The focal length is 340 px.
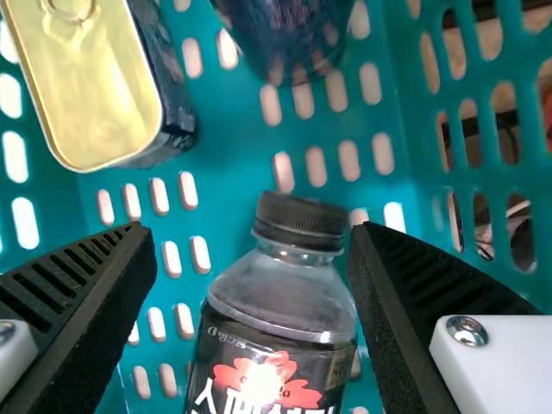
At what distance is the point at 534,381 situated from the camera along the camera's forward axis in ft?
0.180

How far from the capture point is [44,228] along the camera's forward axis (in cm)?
17.7

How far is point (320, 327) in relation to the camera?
125 millimetres

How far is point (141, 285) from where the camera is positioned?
0.350 ft

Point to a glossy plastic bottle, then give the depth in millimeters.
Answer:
(280,297), 129 millimeters

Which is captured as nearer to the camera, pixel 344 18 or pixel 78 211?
pixel 344 18

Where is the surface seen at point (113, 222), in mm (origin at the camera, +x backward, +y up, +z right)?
(-202, -12, -98)

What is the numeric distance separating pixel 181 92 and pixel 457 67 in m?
0.126

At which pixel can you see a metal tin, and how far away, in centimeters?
(90, 87), 14.1 centimeters

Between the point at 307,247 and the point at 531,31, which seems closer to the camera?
the point at 531,31

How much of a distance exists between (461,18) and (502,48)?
24 millimetres

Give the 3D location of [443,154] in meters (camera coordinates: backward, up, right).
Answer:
(-0.143, 0.020, 0.072)

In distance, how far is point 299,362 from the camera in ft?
0.393

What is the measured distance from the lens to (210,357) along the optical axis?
0.128 metres

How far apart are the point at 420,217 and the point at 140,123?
5.61 inches

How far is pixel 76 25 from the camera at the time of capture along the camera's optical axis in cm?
14.0

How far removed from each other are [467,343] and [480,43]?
9.5 centimetres

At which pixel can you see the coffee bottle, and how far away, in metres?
(272, 328), 0.122 metres

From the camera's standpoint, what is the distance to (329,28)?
12.3 centimetres

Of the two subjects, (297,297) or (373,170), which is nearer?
(297,297)
